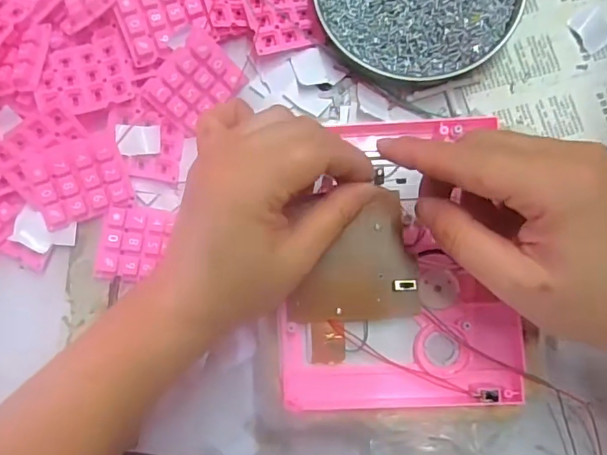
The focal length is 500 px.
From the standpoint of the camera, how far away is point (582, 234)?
19.9 centimetres

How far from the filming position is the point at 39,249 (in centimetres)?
31.3

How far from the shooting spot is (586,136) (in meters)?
0.343

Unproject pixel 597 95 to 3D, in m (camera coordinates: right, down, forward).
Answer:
(0.195, -0.088, 0.346)

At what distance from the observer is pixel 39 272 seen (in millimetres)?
323

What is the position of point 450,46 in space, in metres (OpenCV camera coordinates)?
(0.097, -0.120, 0.337)

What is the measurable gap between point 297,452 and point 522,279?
0.613ft

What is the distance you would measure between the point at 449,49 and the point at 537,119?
0.246ft

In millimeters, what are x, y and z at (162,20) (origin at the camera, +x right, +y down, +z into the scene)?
(-94, -138, 328)

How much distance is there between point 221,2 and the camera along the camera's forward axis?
335 millimetres

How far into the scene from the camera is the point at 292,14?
34.3 centimetres

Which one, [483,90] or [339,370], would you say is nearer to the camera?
[339,370]

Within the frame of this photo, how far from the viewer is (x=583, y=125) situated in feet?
1.125

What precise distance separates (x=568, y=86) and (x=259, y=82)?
0.208 metres

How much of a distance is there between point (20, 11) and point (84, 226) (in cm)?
14.2

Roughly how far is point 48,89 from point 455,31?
0.268m

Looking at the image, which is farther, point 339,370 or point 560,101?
point 560,101

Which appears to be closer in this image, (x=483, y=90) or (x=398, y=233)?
(x=398, y=233)

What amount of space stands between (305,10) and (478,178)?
0.196 m

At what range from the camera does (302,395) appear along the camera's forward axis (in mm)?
297

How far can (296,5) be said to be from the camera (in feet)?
1.131
